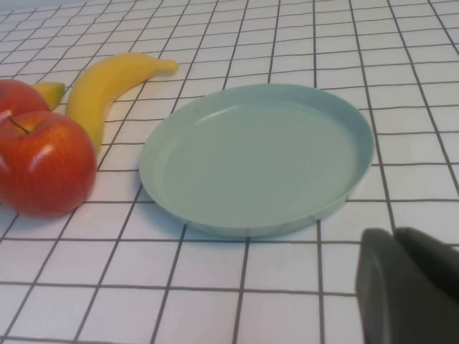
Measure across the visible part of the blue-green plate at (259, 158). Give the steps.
Actual size ≈ 18.6 cm
Edges: (139, 165), (373, 156)
Size in the image = √((373 - 139)² + (165 - 156)²) = 234 px
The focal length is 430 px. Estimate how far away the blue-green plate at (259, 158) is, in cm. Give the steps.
Distance = focal length × actual size / size in the image = 430 × 18.6 / 234 = 34.2 cm
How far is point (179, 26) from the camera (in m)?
0.636
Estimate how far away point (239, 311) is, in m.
0.263
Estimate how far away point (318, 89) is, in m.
0.407
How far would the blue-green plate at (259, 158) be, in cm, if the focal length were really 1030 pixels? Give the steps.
Distance = focal length × actual size / size in the image = 1030 × 18.6 / 234 = 81.9 cm
